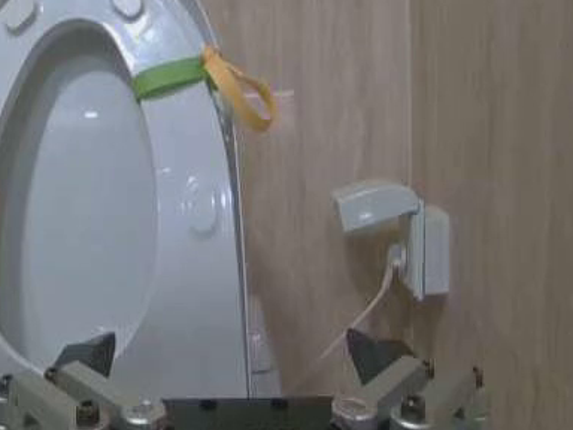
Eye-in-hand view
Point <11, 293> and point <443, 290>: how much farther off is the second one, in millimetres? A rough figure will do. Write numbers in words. two hundred fifteen millimetres
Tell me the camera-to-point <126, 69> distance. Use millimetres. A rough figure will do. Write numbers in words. five hundred sixty millimetres
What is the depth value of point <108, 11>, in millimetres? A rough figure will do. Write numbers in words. five hundred forty-four millimetres
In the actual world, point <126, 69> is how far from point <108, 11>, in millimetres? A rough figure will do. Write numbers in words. fifty-five millimetres
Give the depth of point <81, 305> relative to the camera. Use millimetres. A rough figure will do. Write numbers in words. five hundred forty-three millimetres
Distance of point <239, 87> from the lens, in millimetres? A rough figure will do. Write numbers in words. four hundred eighty-eight millimetres
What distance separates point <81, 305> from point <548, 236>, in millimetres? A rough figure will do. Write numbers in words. five hundred millimetres
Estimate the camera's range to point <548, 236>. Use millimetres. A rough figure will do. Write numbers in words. five hundred three millimetres
